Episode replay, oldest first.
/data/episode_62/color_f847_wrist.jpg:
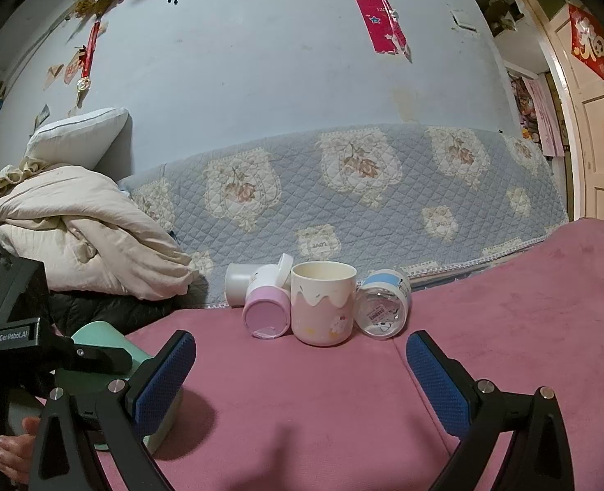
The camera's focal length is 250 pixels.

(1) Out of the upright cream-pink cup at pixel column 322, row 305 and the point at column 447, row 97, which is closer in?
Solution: The upright cream-pink cup at pixel column 322, row 305 is the nearer one.
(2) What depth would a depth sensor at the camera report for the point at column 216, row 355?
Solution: Close to 286 mm.
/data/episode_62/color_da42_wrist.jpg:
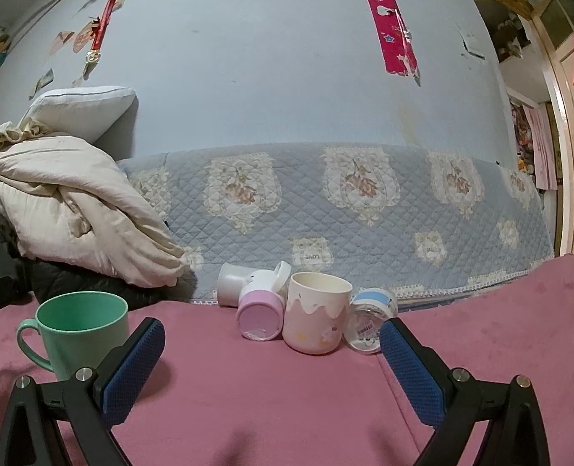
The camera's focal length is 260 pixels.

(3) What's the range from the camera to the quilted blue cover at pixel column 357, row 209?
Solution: I'd say 590 mm.
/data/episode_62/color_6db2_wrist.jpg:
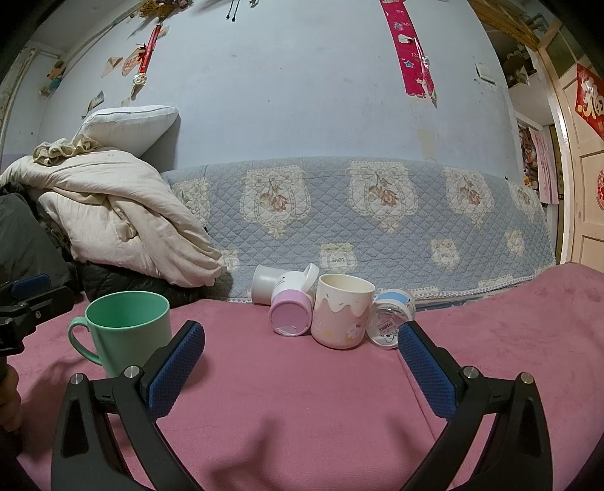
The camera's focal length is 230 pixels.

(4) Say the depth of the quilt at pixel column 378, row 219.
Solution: It's roughly 569 mm from the lens.
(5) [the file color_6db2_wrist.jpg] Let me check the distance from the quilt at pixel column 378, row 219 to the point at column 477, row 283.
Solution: Estimated: 327 mm.
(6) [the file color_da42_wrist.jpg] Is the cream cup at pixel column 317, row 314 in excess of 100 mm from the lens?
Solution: Yes.
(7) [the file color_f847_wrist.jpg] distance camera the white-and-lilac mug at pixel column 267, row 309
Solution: That's 316 mm.
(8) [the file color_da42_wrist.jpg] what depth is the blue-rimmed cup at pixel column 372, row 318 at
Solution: The blue-rimmed cup at pixel column 372, row 318 sits about 329 mm away.
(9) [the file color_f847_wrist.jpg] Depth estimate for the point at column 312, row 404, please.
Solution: I'd estimate 201 mm.
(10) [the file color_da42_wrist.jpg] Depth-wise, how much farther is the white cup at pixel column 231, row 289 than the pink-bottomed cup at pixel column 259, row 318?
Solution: Roughly 98 mm.
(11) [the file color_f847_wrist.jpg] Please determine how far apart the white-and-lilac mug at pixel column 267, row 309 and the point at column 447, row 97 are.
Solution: Roughly 793 mm in a straight line.
